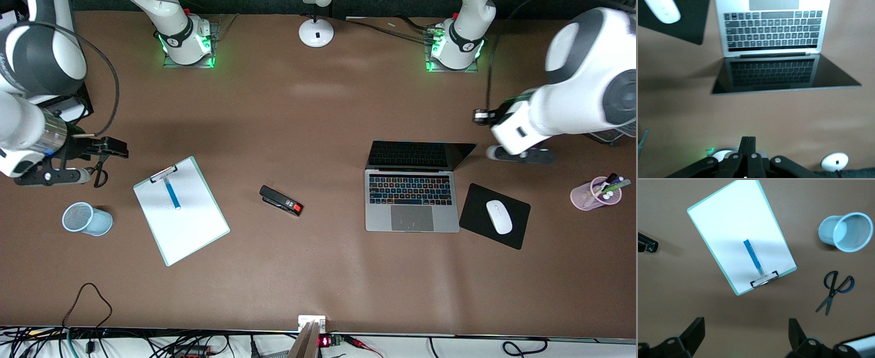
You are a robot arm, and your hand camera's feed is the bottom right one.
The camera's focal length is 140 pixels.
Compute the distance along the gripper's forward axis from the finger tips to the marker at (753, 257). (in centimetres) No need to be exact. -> 28
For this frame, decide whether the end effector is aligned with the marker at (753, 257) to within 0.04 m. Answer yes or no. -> No
